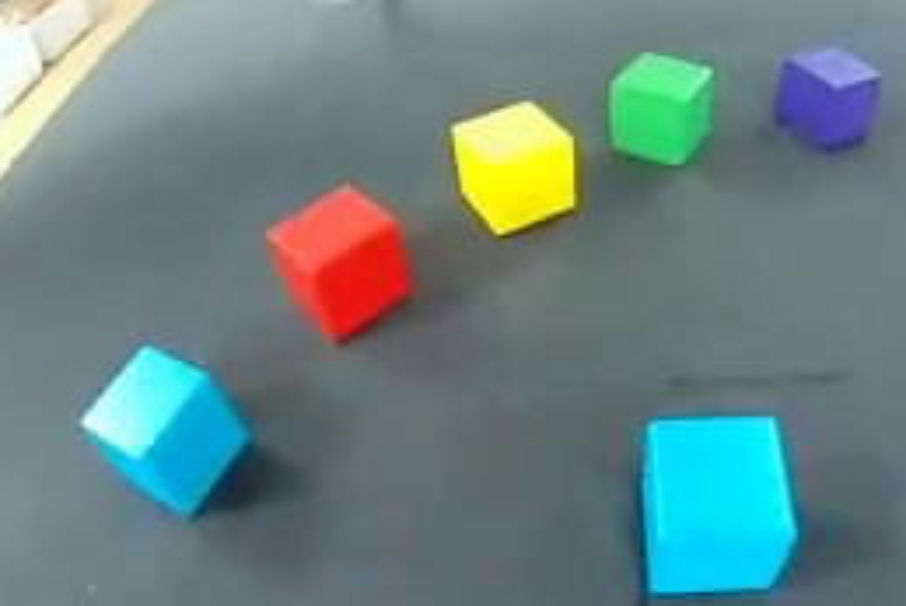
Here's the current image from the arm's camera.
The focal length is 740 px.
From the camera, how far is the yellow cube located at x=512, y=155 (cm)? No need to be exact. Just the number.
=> 23
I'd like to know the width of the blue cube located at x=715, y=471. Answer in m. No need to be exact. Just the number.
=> 0.03
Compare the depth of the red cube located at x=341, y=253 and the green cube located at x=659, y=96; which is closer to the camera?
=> red cube
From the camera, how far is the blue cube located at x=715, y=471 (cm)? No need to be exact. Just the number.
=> 16
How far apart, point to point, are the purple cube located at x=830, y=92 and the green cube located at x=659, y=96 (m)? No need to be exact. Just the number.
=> 0.07
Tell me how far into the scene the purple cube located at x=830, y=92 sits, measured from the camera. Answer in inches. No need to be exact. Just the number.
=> 10
